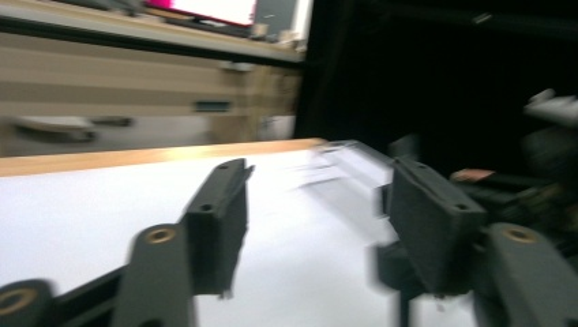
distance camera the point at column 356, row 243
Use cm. Approximately 38.0 centimetres
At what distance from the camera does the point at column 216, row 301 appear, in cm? Approximately 26.1 centimetres
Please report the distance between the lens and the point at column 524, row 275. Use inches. Approximately 2.2 inches
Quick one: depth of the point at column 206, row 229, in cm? Approximately 7.2 centimetres
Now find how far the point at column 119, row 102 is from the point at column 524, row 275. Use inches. Approximately 60.8 inches
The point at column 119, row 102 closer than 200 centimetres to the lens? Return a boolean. True
